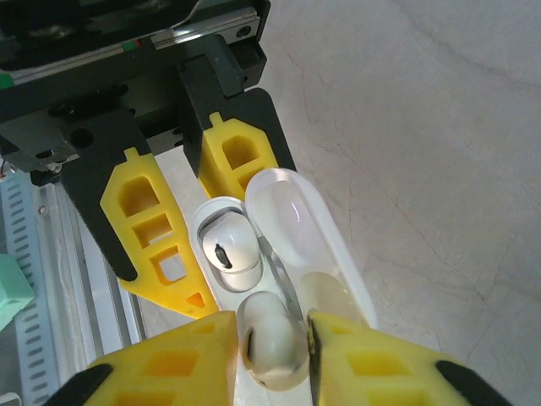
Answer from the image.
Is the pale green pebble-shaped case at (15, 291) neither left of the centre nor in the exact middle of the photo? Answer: no
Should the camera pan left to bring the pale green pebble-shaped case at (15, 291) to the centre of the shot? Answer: yes
